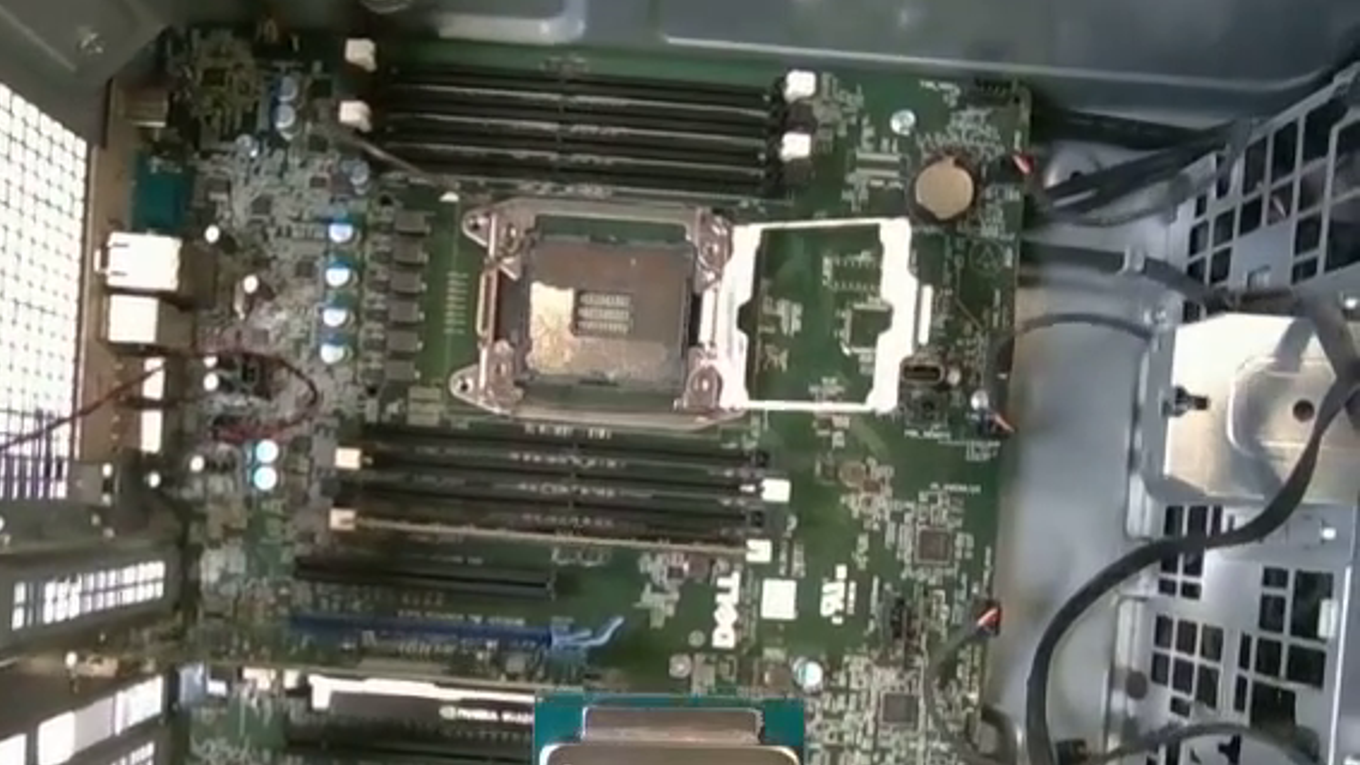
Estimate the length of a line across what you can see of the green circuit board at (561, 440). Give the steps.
Actual size: about 28.3 cm
Edge pixels: (192, 412), (996, 475)
Size in the image = sqrt((996 - 192)^2 + (475 - 412)^2) = 806 px
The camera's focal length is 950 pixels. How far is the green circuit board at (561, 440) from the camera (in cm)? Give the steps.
Distance from the camera = focal length * actual size / size in the image = 950 * 28.3 / 806 = 33.4 cm
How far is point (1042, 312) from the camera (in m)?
0.347
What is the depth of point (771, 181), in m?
0.326
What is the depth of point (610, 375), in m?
0.330
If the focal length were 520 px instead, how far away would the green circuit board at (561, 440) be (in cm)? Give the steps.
Distance from the camera = focal length * actual size / size in the image = 520 * 28.3 / 806 = 18.3 cm
